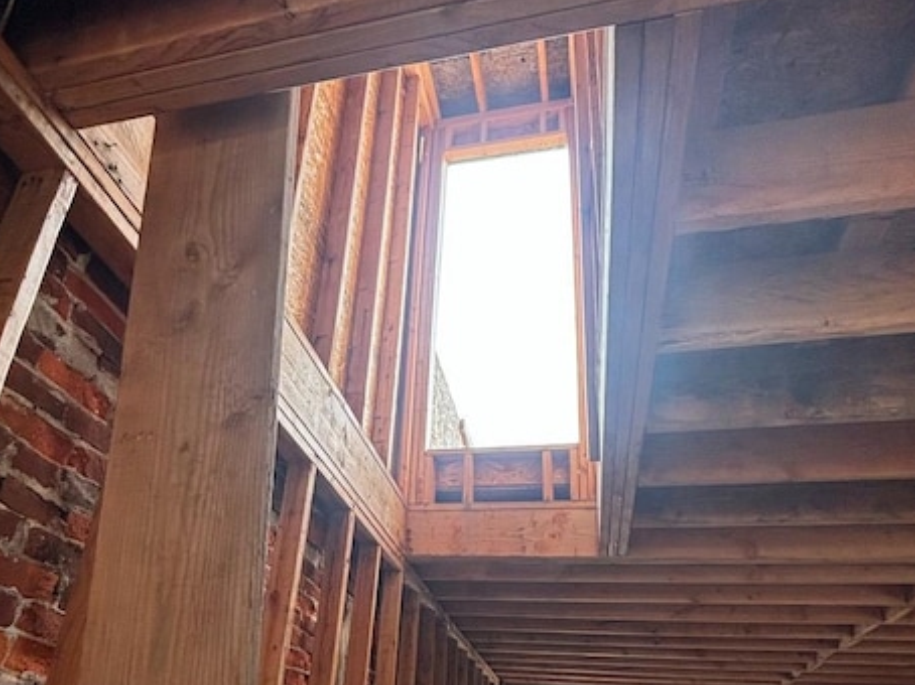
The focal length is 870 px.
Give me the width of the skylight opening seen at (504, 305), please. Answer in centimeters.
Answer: About 67 centimetres
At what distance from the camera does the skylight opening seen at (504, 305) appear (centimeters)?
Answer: About 424 centimetres
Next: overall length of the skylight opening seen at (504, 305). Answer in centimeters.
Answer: About 143 centimetres
